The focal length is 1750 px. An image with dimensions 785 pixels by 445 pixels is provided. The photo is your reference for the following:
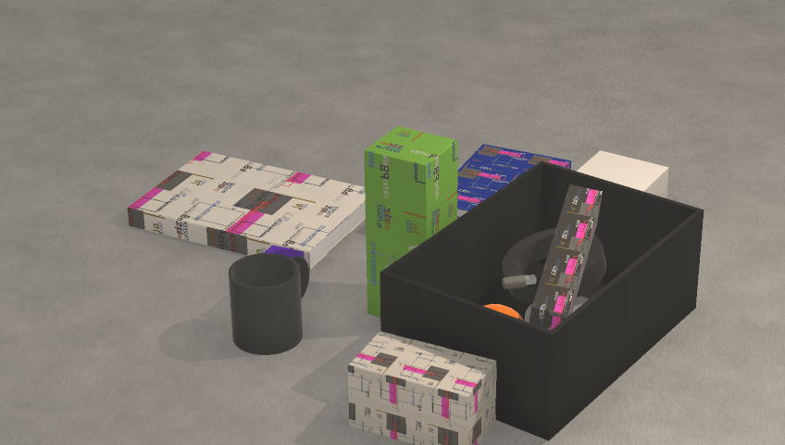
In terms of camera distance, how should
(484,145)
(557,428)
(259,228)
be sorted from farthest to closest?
(484,145) > (259,228) > (557,428)

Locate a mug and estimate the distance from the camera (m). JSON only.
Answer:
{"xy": [267, 302], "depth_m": 1.786}

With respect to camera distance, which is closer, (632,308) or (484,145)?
(632,308)

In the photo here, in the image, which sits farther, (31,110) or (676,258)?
(31,110)

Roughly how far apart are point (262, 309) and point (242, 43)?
84.5 centimetres

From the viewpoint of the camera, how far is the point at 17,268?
1.980 meters

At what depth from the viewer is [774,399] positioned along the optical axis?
1.734 metres

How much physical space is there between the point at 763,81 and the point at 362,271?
29.42 inches

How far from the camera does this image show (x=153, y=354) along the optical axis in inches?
71.61

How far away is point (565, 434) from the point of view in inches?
66.36

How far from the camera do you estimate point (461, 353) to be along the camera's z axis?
66.17 inches

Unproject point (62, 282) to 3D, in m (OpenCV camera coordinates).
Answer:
(-0.369, 0.067, 1.952)

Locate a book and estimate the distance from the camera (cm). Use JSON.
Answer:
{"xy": [251, 208], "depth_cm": 204.9}

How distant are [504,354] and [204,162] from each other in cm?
62.7

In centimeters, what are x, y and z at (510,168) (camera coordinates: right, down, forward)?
(14.6, -6.7, 215.8)

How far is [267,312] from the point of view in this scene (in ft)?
5.876

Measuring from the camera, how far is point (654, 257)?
176.1 centimetres

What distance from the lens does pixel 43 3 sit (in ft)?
8.866

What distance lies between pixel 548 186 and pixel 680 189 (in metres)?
0.263
